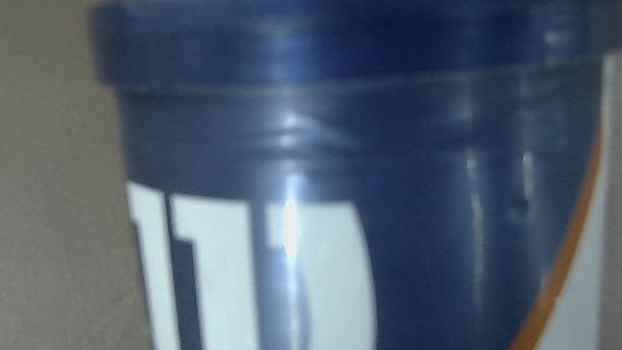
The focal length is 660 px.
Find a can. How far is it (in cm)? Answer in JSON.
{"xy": [366, 151], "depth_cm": 9.6}
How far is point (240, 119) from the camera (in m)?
0.10
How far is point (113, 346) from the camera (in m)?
0.15
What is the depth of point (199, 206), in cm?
10.6
